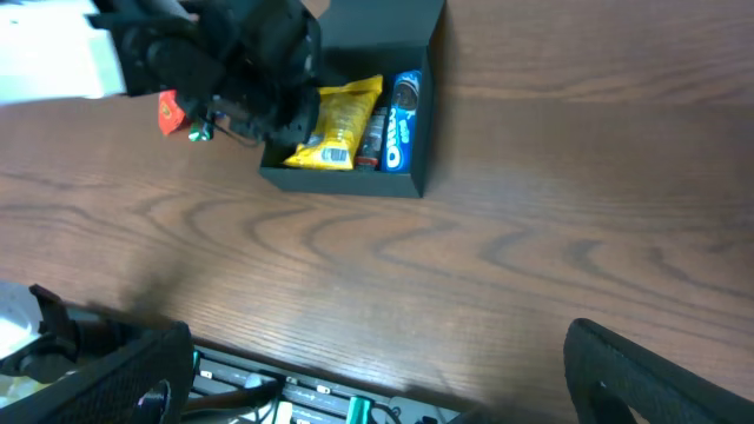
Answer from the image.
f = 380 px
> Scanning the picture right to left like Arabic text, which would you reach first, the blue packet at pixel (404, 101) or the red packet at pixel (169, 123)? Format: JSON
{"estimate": "the blue packet"}
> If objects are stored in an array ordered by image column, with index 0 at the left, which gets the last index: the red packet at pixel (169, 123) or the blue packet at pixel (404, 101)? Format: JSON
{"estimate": "the blue packet"}
